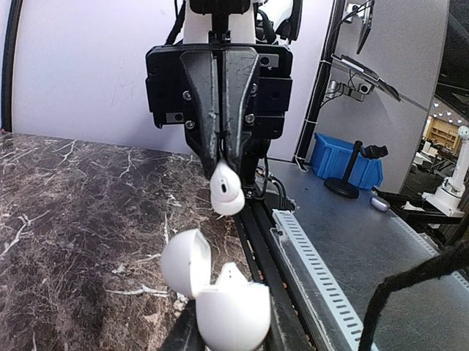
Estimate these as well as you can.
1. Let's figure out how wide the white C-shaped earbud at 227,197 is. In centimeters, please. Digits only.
1.3
